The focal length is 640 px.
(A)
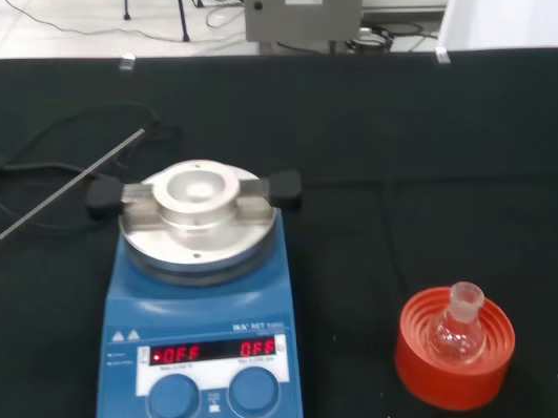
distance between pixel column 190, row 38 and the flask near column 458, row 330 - 2.33 m
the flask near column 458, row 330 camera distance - 0.52 m
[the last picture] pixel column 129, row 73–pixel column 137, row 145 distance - 0.19 m
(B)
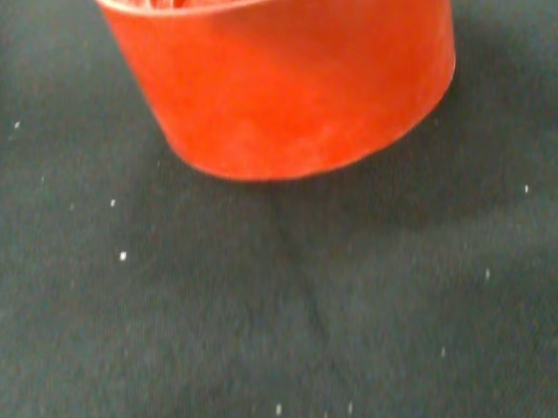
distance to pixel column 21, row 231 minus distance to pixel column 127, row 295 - 0.03 m
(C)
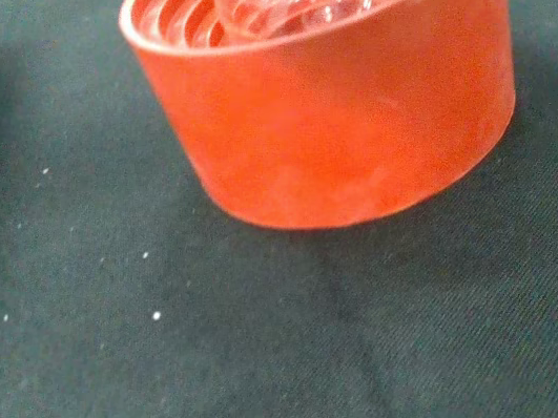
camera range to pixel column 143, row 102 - 0.23 m
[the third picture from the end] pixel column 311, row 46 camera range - 2.32 m
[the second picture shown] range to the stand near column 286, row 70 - 0.15 m
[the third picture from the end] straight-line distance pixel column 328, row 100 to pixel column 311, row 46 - 1.47 m
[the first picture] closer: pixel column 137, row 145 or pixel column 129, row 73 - Pixel column 137, row 145
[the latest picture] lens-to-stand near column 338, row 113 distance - 0.13 m
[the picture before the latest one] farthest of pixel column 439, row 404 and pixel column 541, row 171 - Pixel column 541, row 171
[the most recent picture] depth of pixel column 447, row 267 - 0.14 m
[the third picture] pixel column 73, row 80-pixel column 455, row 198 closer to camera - Pixel column 455, row 198
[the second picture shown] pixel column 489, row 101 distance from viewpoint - 0.17 m
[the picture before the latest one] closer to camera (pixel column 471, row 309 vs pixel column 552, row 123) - Pixel column 471, row 309
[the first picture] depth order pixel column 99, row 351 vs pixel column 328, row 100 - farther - Pixel column 328, row 100
